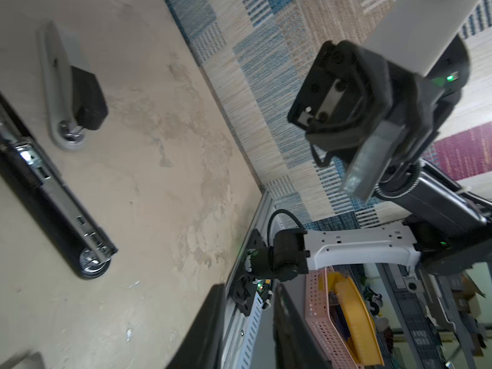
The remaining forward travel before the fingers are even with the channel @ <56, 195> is 12.2 cm.
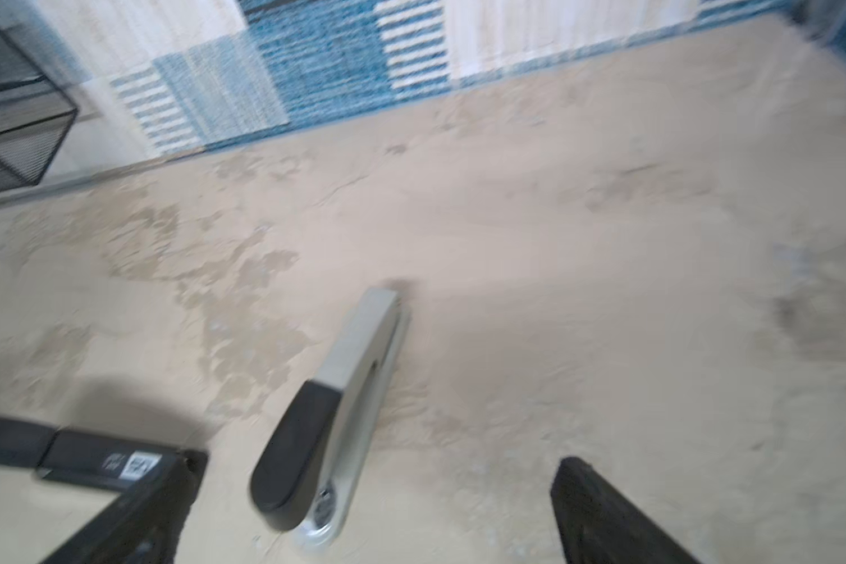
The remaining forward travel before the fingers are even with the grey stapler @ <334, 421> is 8.9 cm.
